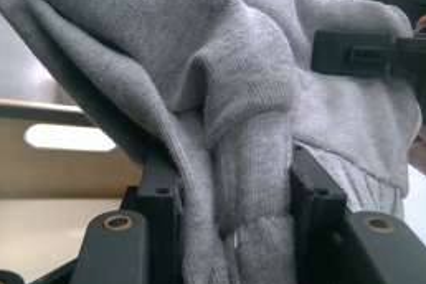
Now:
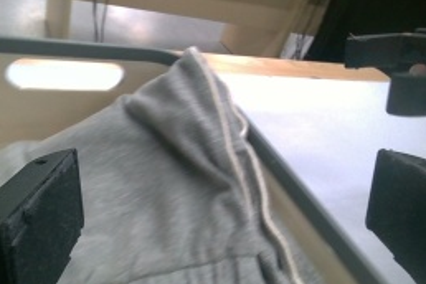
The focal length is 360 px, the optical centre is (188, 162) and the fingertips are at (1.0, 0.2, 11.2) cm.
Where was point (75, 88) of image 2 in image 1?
[80, 148]
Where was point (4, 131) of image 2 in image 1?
[18, 185]
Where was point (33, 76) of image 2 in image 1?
[46, 138]
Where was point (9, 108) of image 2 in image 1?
[24, 164]
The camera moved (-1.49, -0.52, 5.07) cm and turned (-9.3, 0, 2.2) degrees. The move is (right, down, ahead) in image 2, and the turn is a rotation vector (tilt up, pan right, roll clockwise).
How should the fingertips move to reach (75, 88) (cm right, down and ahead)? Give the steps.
Match in image 1: (80, 148)
Lens distortion: small
Without the rotation = (80, 148) rotated by (9.3, 0, -2.2) degrees = (76, 93)
Parallax in y = 93 - 88 = 5 px, too small to triangulate
Depth ~ 27.8 cm
Right of the camera = (x - centre x) * depth / focal length = (75 - 188) * 27.8 / 360 = -8.7 cm
Down from the camera = (y - centre y) * depth / focal length = (88 - 162) * 27.8 / 360 = -5.7 cm
Offset = (right, down, depth) - fingertips = (-8.7, -5.7, 27.8) - (1.0, 0.2, 11.2) = (-9.7, -5.9, 16.6) cm
If I closed now, would that point be between the fingertips? no
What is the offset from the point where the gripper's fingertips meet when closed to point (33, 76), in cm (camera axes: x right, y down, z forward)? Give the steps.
Match in image 1: (46, 138)
Lens distortion: small
Without the rotation = (46, 138) rotated by (9.3, 0, -2.2) degrees = (41, 84)
Parallax in x = 41 - 33 = 8 px, too small to triangulate
Depth ~ 27.8 cm
Right of the camera = (x - centre x) * depth / focal length = (33 - 188) * 27.8 / 360 = -12.0 cm
Down from the camera = (y - centre y) * depth / focal length = (76 - 162) * 27.8 / 360 = -6.6 cm
Offset = (right, down, depth) - fingertips = (-12.0, -6.6, 27.8) - (1.0, 0.2, 11.2) = (-13.0, -6.8, 16.6) cm
If I closed now, would that point be between the fingertips? no
